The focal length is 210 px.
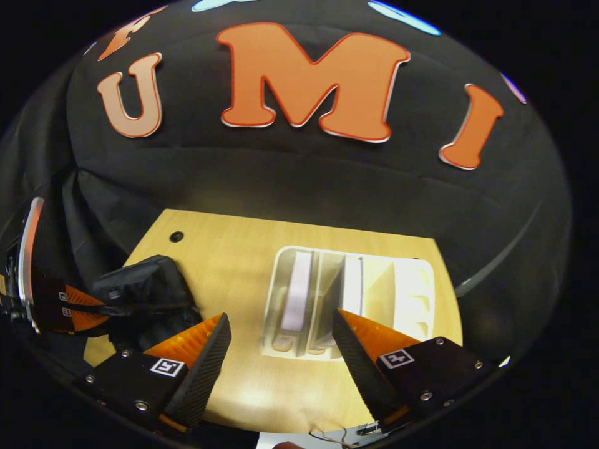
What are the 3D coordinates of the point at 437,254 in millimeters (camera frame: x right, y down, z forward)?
(565, 130, 660)

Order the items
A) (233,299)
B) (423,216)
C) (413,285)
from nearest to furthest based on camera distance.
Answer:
(413,285)
(233,299)
(423,216)

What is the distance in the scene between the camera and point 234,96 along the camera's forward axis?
0.329 metres

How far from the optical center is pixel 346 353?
0.348 feet

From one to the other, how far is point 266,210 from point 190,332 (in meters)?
0.579

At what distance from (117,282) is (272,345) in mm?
459

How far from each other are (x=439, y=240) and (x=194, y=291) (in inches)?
38.18

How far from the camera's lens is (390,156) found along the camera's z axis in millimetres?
445

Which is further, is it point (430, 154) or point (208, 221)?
point (208, 221)

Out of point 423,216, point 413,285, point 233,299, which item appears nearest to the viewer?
point 413,285

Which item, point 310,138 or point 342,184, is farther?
point 342,184

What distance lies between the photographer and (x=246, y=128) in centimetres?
40.4

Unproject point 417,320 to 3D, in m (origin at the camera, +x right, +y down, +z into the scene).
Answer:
(0.256, 0.221, 0.318)

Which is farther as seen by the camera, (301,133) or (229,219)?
(229,219)

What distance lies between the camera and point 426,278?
38.5 cm

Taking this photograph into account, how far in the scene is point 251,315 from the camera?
439mm

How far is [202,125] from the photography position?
1.276 ft

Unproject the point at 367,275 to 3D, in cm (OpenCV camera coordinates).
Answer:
(16.4, 13.4, 44.2)

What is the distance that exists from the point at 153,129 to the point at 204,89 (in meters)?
0.202

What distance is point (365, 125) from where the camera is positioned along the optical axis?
1.242 ft

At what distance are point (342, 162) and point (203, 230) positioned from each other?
1.690 feet

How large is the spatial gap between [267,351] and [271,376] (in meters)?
0.079

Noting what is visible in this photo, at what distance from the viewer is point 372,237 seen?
2.245ft
